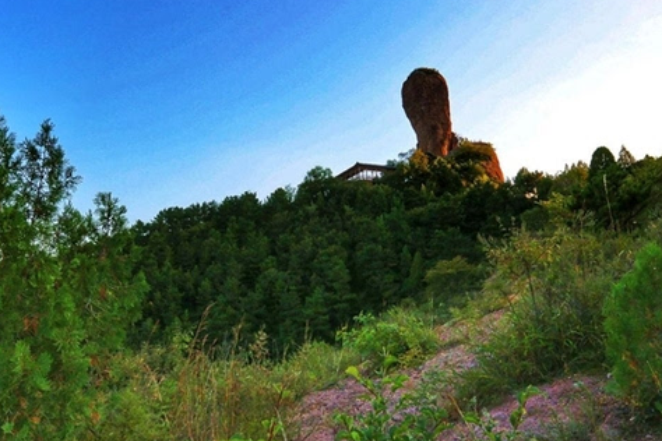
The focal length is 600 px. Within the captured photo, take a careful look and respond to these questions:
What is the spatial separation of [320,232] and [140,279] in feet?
47.7

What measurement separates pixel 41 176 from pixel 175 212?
59.1 ft

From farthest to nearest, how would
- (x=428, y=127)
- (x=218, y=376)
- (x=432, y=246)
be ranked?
(x=428, y=127) > (x=432, y=246) > (x=218, y=376)

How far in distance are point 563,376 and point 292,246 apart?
13.2 meters

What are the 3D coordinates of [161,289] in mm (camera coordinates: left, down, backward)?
(4666, 1903, -16252)

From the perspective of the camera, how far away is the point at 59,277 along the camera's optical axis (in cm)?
295

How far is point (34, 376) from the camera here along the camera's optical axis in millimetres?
2565

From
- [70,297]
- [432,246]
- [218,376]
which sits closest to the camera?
[70,297]

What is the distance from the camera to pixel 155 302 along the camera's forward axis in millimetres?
15622

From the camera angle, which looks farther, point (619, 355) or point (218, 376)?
point (218, 376)

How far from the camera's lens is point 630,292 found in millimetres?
3170

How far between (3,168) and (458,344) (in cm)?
461

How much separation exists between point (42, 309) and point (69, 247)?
0.48 m

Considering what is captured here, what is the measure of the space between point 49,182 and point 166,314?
12.6 metres

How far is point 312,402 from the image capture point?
532 centimetres

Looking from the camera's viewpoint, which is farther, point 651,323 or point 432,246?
point 432,246

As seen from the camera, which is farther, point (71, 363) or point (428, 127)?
point (428, 127)

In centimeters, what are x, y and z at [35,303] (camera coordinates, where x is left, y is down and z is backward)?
(143, 40, -284)

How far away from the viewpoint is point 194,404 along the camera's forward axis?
12.3 feet

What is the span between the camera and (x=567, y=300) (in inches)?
186

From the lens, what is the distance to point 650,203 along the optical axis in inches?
407

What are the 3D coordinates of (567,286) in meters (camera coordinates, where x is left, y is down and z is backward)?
(-1.93, 0.54, -4.91)

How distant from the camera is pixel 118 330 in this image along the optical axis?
328 cm
